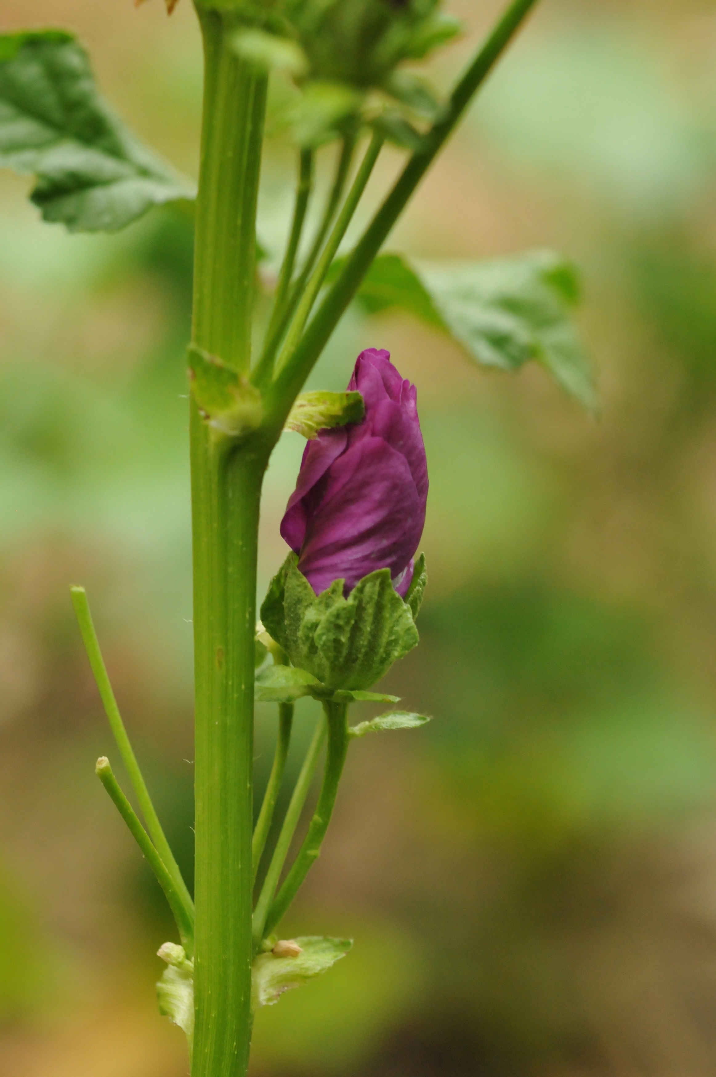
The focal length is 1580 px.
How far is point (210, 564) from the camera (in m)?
0.155
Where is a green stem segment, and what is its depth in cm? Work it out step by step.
Location: (125, 739)
Edge pixels: (70, 587), (190, 907)
Span in pixels = sqrt((190 - 70)^2 + (907 - 587)^2) = 342 px
Physical span: about 3.6 cm
Distance from the camera = focal length * physical span / span in pixels = 1580 * 3.6 / 342 = 16.6 cm
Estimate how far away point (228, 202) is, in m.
0.153
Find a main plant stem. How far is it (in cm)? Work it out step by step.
Location: (228, 570)
Edge pixels: (220, 19), (220, 1075)
Span in pixels = 1075 - 19 = 1056 px
Physical span: about 10.4 cm
Distance from the camera = focal length * physical span / span in pixels = 1580 * 10.4 / 1056 = 15.6 cm
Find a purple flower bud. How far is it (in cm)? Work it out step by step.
Location: (362, 488)
Edge pixels: (345, 591), (388, 352)
Span in pixels = sqrt((388 - 345)^2 + (591 - 352)^2) = 243 px
Physical span: about 2.5 cm
Distance from the camera = focal length * physical span / span in pixels = 1580 * 2.5 / 243 = 16.3 cm
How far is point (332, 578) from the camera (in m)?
0.158
